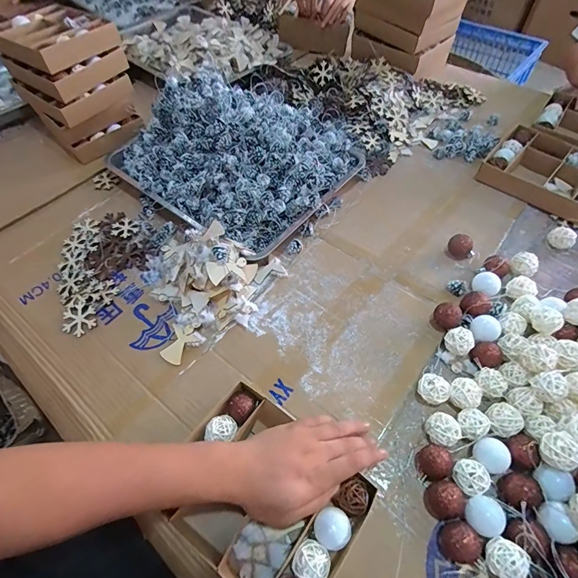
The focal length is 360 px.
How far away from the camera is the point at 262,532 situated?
0.396m

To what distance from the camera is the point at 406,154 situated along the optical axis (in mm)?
758

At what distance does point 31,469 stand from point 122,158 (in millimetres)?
603

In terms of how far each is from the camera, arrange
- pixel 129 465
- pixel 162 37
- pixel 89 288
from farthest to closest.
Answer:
1. pixel 162 37
2. pixel 89 288
3. pixel 129 465

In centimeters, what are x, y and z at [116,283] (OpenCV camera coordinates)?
(-29.5, -0.9, 61.0)

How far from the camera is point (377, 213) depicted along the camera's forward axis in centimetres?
67.9

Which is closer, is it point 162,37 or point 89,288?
point 89,288

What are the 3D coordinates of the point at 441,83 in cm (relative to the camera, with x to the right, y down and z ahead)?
(38.5, -52.1, 90.7)

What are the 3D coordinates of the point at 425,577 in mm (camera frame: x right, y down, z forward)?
(146, 308, 382)

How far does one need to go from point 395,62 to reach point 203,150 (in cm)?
54.5

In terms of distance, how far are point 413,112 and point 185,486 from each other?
2.822 feet

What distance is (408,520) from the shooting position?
1.349 feet

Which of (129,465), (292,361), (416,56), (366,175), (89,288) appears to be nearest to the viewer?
(129,465)

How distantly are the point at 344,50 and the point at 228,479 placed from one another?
43.42 inches

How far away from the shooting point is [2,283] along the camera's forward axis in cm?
62.5

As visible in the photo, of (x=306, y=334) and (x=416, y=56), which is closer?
(x=306, y=334)

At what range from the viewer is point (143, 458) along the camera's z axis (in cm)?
34.6

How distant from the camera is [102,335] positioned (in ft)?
1.840

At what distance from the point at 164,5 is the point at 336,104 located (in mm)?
832

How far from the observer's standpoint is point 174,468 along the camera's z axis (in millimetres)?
350

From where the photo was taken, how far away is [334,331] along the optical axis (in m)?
0.542

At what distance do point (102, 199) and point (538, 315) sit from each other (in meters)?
0.792

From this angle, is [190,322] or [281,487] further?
[190,322]
